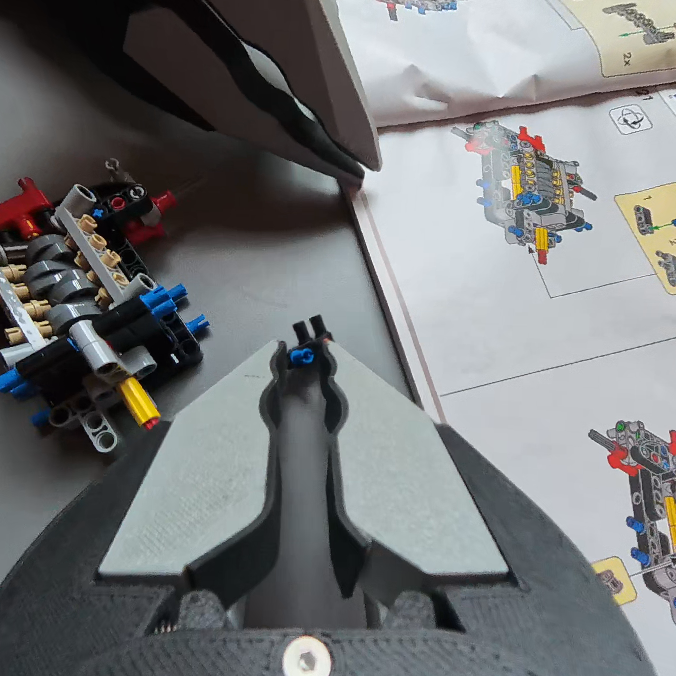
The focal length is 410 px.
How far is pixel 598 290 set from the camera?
0.185 m

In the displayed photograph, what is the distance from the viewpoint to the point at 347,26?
21.0 cm

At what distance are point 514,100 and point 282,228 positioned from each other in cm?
12.8

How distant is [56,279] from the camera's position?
0.131 m

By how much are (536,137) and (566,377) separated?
0.119 meters

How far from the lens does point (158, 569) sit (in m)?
0.058

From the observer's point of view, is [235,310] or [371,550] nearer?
[371,550]

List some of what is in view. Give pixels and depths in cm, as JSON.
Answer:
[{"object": "blue pin", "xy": [301, 357], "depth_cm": 15.3}, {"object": "engine assembly", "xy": [51, 302], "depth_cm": 13.0}, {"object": "open instruction booklet", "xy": [606, 345], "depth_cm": 17.5}]

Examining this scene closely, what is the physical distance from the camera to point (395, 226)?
18.6 cm

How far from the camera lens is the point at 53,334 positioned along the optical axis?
0.411 ft

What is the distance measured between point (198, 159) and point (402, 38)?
114 mm

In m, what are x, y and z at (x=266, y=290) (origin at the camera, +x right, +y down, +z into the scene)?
(-0.031, -0.018, 0.171)

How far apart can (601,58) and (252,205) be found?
180 millimetres

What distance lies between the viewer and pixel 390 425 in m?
0.095

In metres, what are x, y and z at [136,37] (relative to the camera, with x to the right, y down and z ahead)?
(-0.073, -0.106, 0.153)

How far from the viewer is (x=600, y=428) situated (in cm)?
16.1
